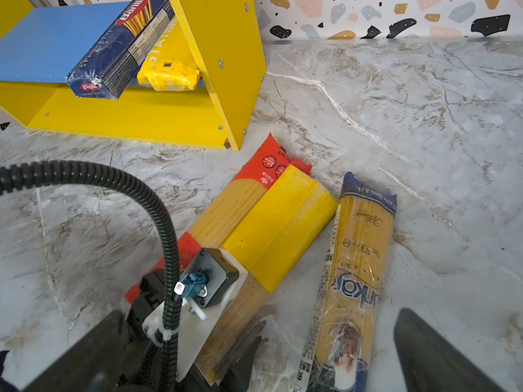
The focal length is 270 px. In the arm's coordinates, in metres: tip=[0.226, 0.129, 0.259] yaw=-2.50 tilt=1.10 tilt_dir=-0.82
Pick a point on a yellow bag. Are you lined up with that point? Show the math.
Yellow bag: at (168, 71)
Spot straight below the gripper: (307, 356)
Gap right in the image: about -0.124 m
Gap up in the image: about 0.260 m
Image right, in the arm's axes = (cos(yaw), sin(yaw)) = (cos(-2.50), sin(-2.50)) = (-0.801, -0.598)
Image up, in the arm's axes = (-sin(yaw), cos(yaw)) = (0.598, -0.801)
Move = gap right * image right + gap up * image up = -0.124 * (-0.801, -0.598) + 0.260 * (0.598, -0.801) = (0.255, -0.134) m
Target = tip + move = (0.226, 0.129) + (0.255, -0.134) = (0.481, -0.005) m
Distance to move = sqrt(0.255^2 + (-0.134)^2) = 0.288 m
Lined up (within 0.02 m)? 0.288 >= 0.02, so no
